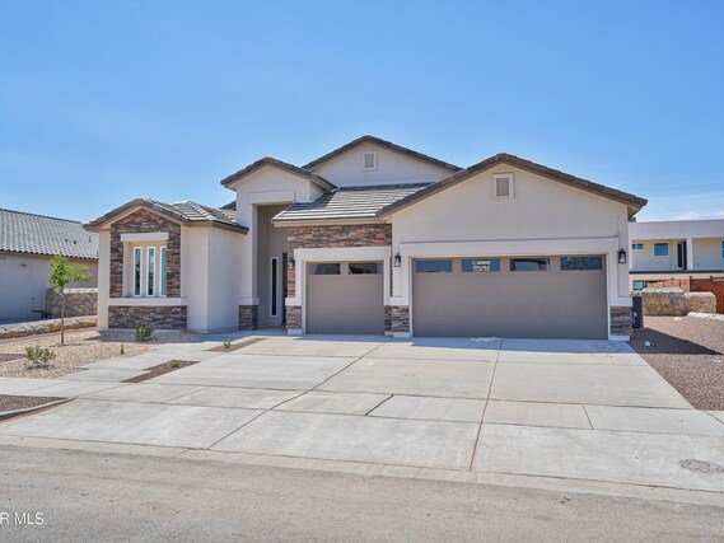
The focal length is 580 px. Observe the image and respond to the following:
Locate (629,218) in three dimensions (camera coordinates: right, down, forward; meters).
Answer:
(7.97, -1.60, 17.18)

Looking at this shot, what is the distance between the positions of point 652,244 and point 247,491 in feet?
159

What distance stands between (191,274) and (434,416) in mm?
12864

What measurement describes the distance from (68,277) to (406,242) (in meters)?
10.3

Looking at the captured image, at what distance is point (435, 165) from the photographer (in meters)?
22.6

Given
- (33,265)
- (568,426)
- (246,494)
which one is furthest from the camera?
(33,265)

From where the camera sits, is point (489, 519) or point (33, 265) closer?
point (489, 519)

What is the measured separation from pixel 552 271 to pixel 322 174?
10768 mm

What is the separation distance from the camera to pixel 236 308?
20891 mm

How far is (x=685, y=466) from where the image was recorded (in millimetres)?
6371

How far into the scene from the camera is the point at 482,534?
4661mm

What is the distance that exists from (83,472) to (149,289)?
14206 millimetres

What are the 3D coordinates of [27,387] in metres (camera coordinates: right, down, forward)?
(-6.34, 2.19, 10.94)

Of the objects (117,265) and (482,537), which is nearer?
(482,537)

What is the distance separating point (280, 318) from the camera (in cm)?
2237

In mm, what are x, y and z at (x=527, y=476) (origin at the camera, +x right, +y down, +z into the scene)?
(1773, 2195, 6174)

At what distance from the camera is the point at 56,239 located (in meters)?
30.4

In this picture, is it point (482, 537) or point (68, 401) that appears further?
point (68, 401)

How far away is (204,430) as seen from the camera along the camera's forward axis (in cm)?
811

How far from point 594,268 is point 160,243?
13928 millimetres

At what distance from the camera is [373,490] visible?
5.77 meters

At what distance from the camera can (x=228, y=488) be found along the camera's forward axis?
581cm

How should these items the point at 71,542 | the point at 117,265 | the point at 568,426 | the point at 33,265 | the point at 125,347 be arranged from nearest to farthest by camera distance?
the point at 71,542 → the point at 568,426 → the point at 125,347 → the point at 117,265 → the point at 33,265
